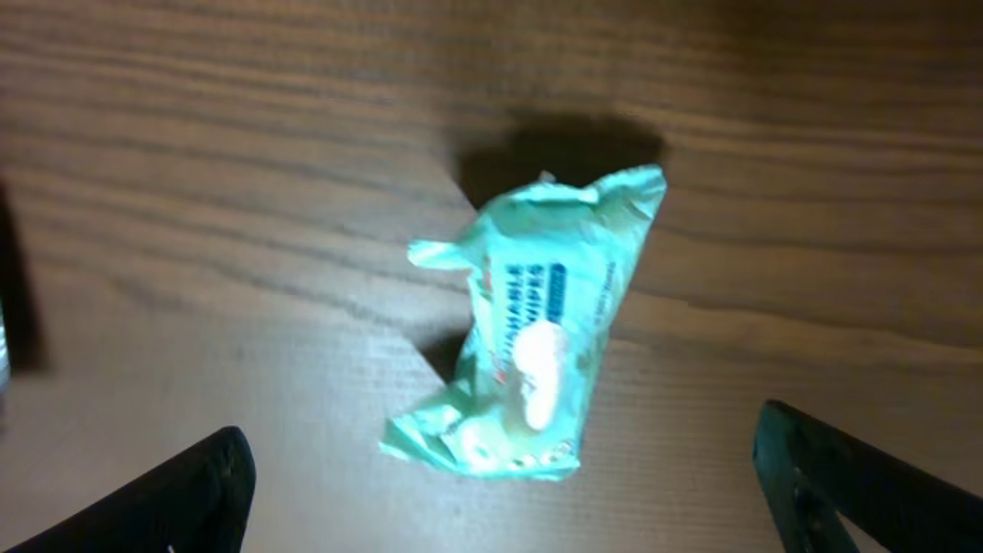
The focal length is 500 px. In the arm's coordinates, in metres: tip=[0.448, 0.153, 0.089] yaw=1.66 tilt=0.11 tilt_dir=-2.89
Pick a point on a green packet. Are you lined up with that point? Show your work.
Green packet: pixel (547, 248)
Where the gripper would land: (491, 330)
Offset right in the image: about 0.015 m
Offset up in the image: about 0.027 m
Image right, in the arm's axes = (cos(yaw), sin(yaw)) = (cos(1.66), sin(1.66)) = (-0.089, 0.996)
Image up, in the arm's axes = (-sin(yaw), cos(yaw)) = (-0.996, -0.089)
Move = offset right * image right + offset up * image up = 0.015 * (-0.089, 0.996) + 0.027 * (-0.996, -0.089) = (-0.028, 0.013) m
New position = tip + move = (0.448, 0.153) + (-0.028, 0.013) = (0.420, 0.166) m
Distance to move = sqrt((-0.028)^2 + 0.013^2) = 0.031 m
Lined up (within 0.02 m)? 0.031 >= 0.02, so no
